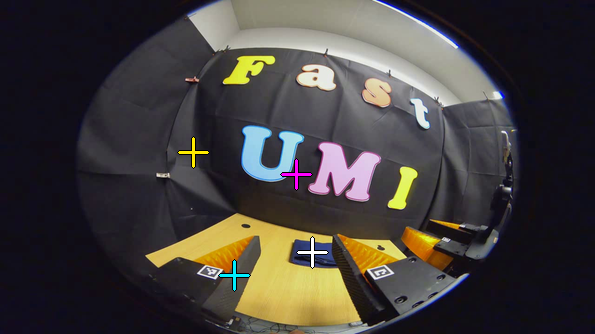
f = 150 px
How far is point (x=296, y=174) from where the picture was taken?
30.9in

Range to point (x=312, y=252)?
21.5in

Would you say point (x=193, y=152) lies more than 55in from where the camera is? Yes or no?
no

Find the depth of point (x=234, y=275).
2.6in

